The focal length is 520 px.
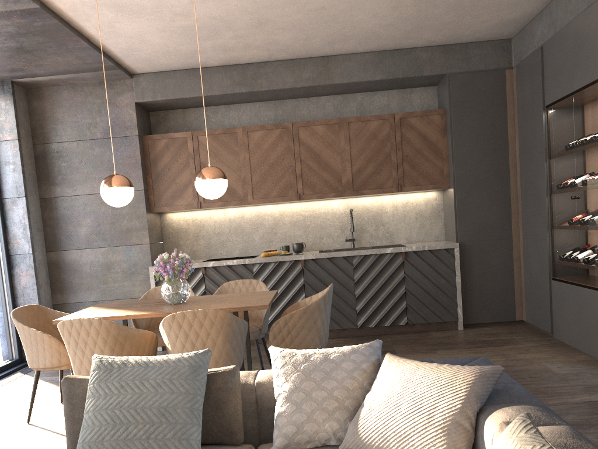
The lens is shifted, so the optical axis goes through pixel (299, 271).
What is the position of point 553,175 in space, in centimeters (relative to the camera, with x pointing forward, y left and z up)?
(476, -235, 89)

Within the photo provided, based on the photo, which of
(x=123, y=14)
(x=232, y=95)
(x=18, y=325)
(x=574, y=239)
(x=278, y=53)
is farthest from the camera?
(x=232, y=95)

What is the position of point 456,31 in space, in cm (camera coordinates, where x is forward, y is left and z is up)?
(512, -157, 238)

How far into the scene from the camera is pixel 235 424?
7.22 ft

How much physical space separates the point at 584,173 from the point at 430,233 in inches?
82.7

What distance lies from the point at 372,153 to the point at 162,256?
293 centimetres

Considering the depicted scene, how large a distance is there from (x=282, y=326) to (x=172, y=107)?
12.0 feet

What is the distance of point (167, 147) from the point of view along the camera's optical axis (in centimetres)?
582

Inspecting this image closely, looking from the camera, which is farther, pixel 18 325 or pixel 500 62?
pixel 500 62

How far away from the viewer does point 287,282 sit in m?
5.68

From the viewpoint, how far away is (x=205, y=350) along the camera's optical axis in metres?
2.21

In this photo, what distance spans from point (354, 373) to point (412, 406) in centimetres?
34

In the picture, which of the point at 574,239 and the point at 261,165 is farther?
the point at 261,165

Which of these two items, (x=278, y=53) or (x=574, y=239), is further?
(x=278, y=53)

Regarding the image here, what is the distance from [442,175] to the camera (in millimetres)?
5731

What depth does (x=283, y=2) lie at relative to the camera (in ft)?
13.5

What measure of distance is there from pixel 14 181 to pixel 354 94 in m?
3.86

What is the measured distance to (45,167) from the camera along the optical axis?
575cm

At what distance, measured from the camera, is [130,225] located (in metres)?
5.78

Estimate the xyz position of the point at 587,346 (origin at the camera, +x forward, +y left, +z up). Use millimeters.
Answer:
(4351, -2436, -633)

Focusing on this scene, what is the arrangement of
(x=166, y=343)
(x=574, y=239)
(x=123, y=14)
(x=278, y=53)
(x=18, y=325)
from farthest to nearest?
(x=278, y=53) → (x=574, y=239) → (x=123, y=14) → (x=18, y=325) → (x=166, y=343)

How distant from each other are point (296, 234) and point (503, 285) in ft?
7.90

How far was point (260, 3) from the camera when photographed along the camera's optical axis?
412 centimetres
